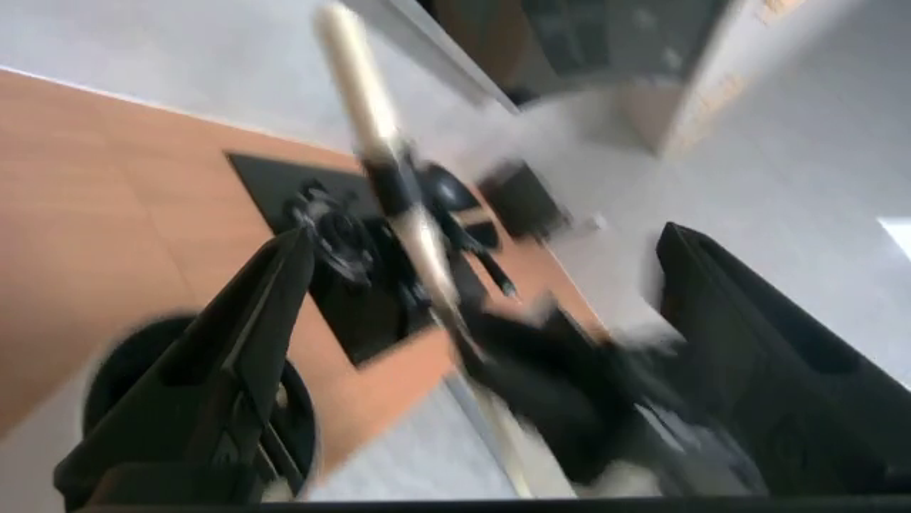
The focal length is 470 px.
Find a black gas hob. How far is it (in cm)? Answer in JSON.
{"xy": [365, 289], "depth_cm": 79.5}
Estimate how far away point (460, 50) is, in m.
0.905
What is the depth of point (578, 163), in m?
2.063
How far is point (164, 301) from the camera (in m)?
0.481
